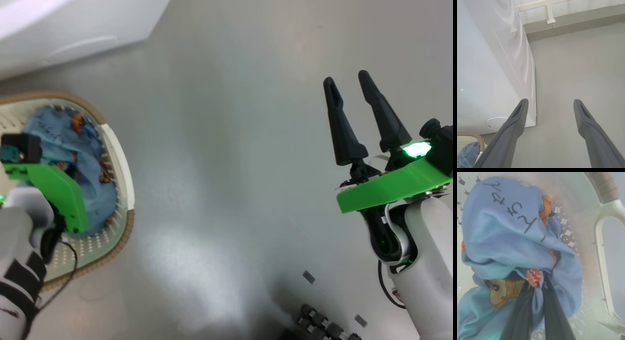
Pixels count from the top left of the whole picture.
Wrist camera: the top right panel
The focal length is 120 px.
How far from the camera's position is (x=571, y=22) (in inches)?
31.95

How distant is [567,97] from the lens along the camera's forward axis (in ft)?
1.61

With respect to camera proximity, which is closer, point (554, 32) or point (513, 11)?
point (513, 11)

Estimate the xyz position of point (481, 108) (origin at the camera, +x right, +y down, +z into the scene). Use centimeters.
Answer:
(-16.4, 6.8, 32.3)

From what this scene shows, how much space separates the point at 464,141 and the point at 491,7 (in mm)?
389

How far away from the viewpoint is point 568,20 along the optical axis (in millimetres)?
847

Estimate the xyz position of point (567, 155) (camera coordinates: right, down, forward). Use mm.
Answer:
(81, 223, 346)

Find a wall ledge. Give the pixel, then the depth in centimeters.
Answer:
(608, 18), 76.9 centimeters

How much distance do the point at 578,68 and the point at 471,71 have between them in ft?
1.61

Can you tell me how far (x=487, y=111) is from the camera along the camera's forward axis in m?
0.34

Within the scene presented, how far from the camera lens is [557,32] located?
2.732 feet

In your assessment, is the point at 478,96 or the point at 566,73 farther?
the point at 566,73

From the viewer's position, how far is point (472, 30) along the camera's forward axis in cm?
17.5

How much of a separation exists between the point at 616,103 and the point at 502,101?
405 millimetres

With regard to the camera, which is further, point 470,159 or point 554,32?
point 554,32

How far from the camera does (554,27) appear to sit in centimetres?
81.6

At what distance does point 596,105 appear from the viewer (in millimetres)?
431

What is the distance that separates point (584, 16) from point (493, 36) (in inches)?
33.45

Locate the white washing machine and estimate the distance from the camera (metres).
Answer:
(468, 70), 0.227 metres
